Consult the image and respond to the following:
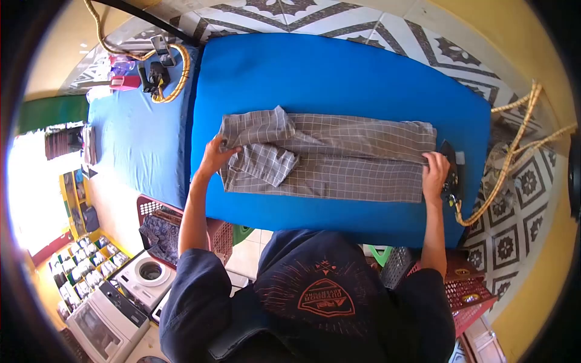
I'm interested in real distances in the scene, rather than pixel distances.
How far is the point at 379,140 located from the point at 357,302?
1.294ft

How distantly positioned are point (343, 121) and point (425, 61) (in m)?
0.386

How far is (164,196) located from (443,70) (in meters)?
1.215

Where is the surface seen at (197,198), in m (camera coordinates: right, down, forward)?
(-0.247, 0.057, 0.407)

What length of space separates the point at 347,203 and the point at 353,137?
0.223 metres

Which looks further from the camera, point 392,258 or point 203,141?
point 392,258

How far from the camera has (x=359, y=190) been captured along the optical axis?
0.573m

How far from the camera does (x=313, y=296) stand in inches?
8.78

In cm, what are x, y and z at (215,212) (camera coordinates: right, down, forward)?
(-30.2, 13.4, 62.7)

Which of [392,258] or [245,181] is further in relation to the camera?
[392,258]

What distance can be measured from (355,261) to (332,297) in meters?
0.102

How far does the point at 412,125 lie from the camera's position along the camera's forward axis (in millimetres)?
462

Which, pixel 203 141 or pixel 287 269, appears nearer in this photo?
pixel 287 269

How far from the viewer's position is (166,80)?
0.535 m

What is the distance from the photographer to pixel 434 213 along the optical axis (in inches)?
15.64

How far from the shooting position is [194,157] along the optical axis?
0.606 meters

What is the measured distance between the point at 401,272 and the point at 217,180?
89.7cm

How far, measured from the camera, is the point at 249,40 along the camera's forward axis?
19.59 inches

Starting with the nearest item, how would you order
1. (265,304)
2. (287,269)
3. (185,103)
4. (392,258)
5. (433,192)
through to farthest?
1. (265,304)
2. (287,269)
3. (433,192)
4. (185,103)
5. (392,258)

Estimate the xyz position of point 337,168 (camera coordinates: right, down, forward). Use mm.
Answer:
(120, -21, 564)

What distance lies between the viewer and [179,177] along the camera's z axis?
0.632 m

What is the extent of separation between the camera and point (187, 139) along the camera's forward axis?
1.971 ft

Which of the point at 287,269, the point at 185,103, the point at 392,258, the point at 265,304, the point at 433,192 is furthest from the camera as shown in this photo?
the point at 392,258
